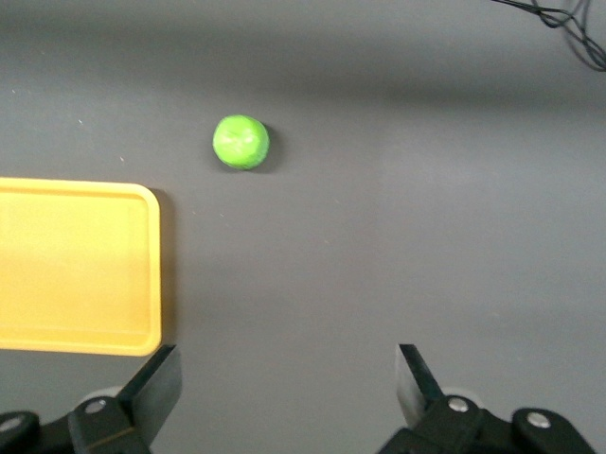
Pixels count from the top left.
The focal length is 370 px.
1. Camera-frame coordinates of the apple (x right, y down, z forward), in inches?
(-3.3, -4.5, 18.9)
